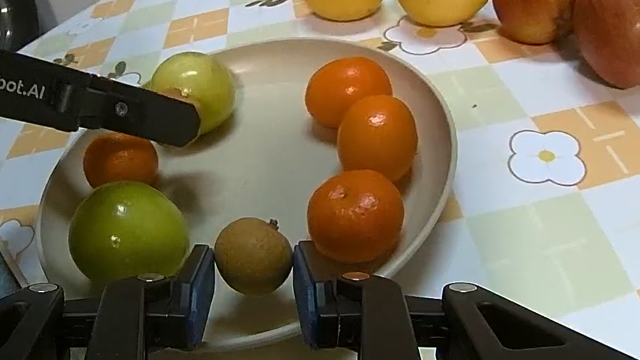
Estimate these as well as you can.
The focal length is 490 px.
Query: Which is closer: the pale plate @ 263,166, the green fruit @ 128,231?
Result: green fruit
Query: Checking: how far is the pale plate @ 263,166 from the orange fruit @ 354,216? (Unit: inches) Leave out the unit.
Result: 3
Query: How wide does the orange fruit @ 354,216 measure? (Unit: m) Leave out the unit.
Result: 0.04
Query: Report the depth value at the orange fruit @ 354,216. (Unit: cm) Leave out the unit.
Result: 17
